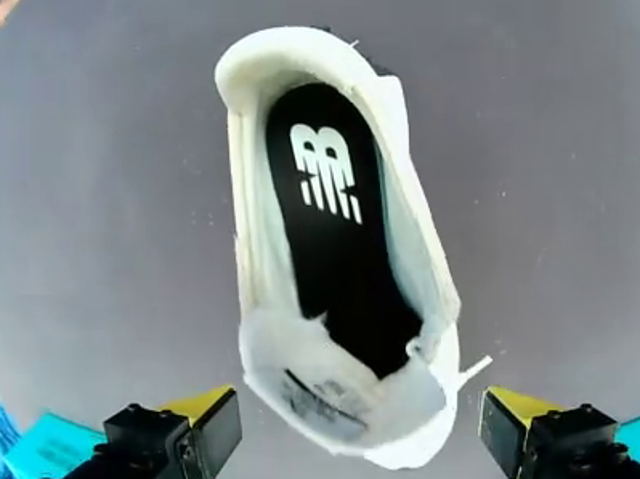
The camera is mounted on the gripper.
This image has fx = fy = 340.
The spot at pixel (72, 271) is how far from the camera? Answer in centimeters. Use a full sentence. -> Measured from the camera, the spot at pixel (72, 271) is 29.0 centimeters away.
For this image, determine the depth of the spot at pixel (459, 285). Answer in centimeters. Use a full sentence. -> The estimated depth of the spot at pixel (459, 285) from the camera is 22.0 centimeters.
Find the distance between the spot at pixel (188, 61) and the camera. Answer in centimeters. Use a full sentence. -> The camera sees the spot at pixel (188, 61) at a depth of 22.1 centimeters.
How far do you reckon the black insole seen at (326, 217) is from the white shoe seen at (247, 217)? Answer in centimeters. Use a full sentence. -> The real-world distance between the black insole seen at (326, 217) and the white shoe seen at (247, 217) is approximately 5.0 centimeters.
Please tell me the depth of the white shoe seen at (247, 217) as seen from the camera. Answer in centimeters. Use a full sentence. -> The white shoe seen at (247, 217) appears at a camera distance of 15.3 centimeters.
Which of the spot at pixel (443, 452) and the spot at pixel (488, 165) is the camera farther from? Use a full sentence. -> For the spot at pixel (443, 452) versus the spot at pixel (488, 165), the deeper object is the spot at pixel (443, 452).
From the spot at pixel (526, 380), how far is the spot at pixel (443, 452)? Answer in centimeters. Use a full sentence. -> The direct distance between the spot at pixel (526, 380) and the spot at pixel (443, 452) works out to 10.6 centimeters.
